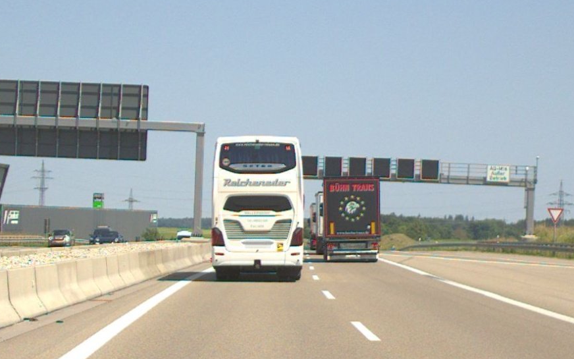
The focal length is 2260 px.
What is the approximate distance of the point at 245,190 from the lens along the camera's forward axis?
60821 mm

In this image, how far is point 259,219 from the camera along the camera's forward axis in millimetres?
60735

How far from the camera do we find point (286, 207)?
199ft

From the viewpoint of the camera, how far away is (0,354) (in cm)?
2553
